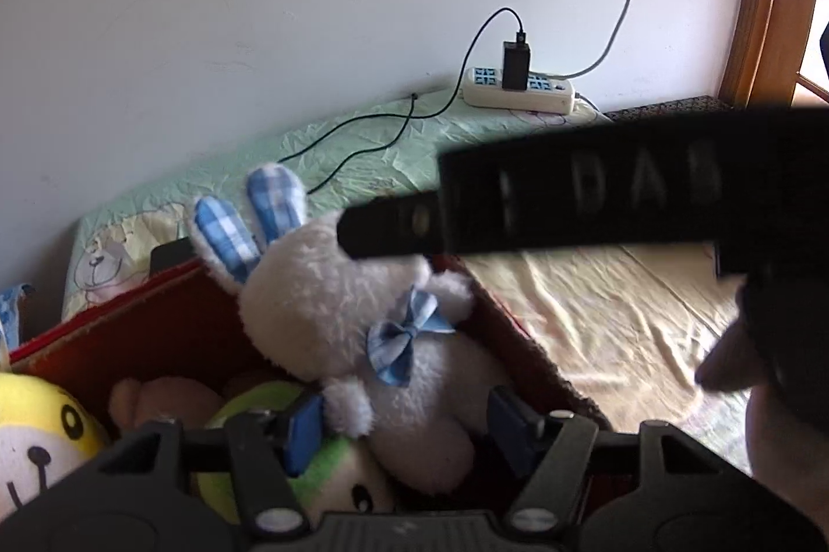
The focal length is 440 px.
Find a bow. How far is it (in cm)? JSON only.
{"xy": [404, 338], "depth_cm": 17.2}
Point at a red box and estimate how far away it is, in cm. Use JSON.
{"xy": [173, 320], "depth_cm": 19.7}
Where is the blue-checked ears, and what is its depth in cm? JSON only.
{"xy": [278, 200], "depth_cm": 18.8}
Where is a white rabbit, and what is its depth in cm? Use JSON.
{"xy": [348, 320], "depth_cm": 16.5}
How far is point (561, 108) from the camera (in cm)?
57.3
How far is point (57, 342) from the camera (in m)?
0.165
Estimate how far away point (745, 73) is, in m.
0.963
